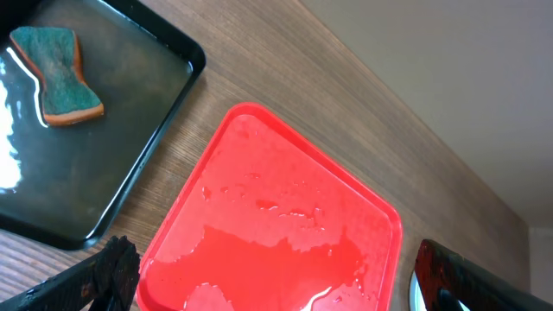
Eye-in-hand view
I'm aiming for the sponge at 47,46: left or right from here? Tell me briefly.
Left, judging by the image.
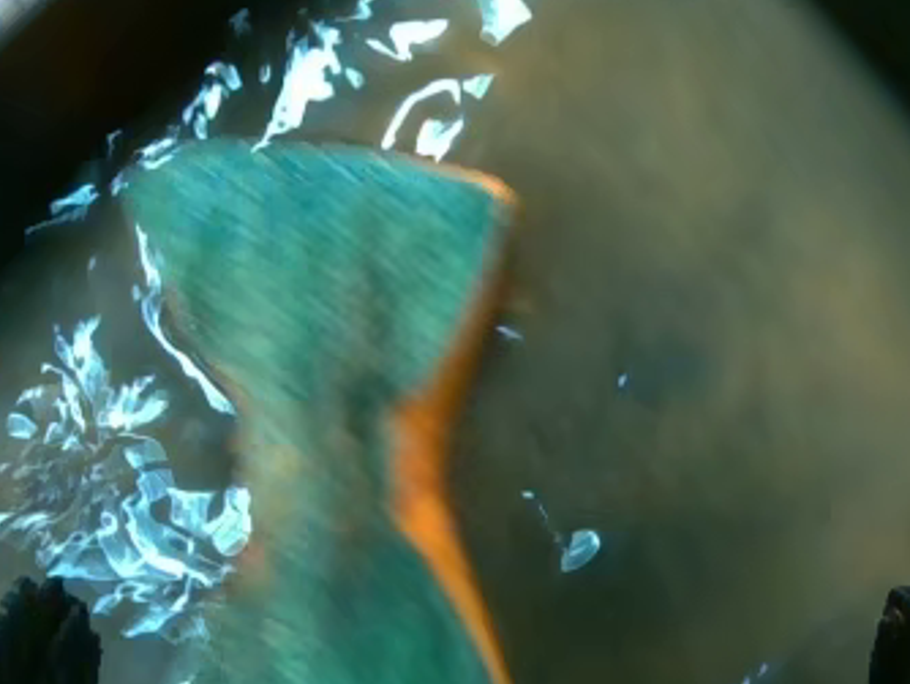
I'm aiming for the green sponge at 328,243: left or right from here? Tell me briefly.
Left, judging by the image.
